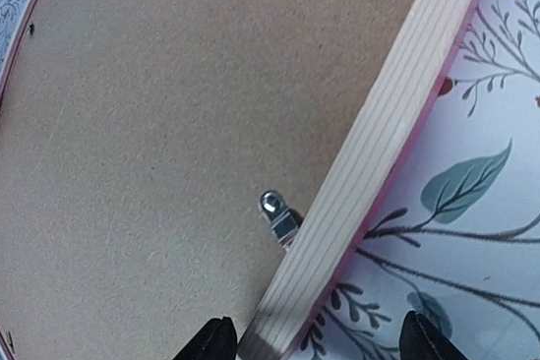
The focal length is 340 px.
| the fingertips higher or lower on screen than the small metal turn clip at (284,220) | Lower. |
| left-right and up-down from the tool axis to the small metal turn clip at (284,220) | Left by 0.4in and up by 1.0in. |
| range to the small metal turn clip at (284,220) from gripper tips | 1.5in. |
